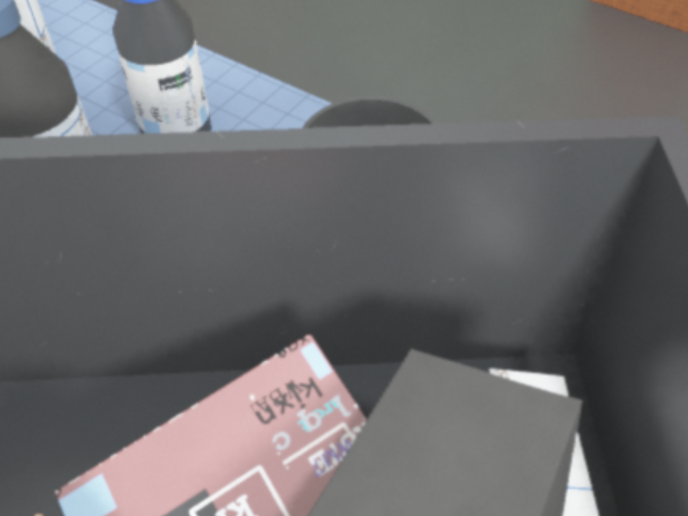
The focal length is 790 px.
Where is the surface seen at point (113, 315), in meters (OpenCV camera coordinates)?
(-0.117, 0.029, 0.403)

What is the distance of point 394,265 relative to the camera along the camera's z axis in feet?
1.248

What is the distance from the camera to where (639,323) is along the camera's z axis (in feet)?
1.150

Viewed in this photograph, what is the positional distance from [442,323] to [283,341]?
0.086 meters

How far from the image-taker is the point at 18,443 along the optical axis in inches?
16.62

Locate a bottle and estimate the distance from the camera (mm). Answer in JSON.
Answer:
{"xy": [158, 51], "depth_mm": 501}

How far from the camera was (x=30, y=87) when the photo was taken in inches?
16.47

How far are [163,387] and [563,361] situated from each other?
0.227 m

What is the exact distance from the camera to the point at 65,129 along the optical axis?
444mm

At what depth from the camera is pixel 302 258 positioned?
0.374 meters

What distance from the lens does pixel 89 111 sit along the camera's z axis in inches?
23.54

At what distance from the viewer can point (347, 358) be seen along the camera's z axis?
0.443m

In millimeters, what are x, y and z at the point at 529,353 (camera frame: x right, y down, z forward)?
(107, 55, 448)
